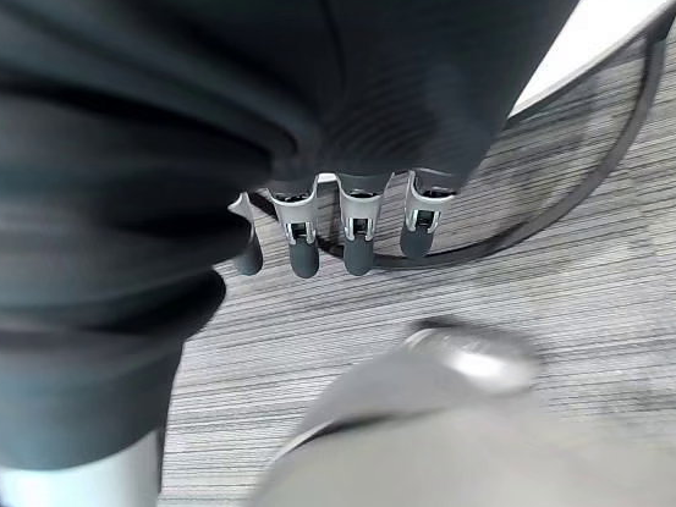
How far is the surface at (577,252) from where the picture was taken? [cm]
48.3 centimeters.
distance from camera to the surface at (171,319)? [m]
0.063 meters.
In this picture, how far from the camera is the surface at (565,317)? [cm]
48.1 centimeters.
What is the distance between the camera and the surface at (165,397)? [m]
0.069 meters.
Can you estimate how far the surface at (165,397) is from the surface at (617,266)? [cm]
54.4 centimeters.
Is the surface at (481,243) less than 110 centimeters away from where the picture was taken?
Yep.
